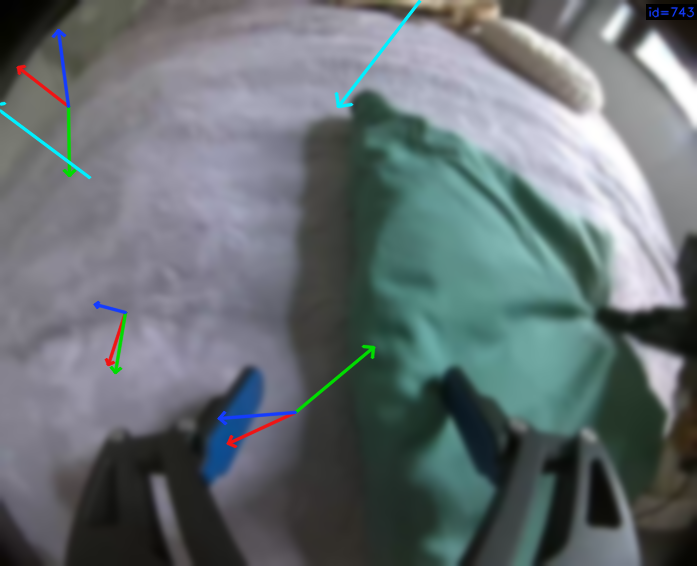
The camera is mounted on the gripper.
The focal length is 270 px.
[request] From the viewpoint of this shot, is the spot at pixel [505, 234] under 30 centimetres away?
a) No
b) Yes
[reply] b
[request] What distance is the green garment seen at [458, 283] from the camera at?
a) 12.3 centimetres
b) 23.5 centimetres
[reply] a
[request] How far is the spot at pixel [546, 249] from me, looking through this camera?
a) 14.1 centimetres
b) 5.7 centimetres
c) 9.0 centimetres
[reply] a
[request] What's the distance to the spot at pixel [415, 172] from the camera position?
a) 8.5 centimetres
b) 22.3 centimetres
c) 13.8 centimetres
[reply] c
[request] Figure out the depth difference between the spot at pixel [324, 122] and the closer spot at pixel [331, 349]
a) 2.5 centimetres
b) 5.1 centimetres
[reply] b
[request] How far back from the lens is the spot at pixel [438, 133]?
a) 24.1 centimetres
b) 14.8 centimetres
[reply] b
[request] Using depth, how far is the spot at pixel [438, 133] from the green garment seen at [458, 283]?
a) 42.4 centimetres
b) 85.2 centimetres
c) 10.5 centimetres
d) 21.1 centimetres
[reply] c
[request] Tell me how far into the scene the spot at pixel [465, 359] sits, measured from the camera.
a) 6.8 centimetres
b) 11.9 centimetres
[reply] b
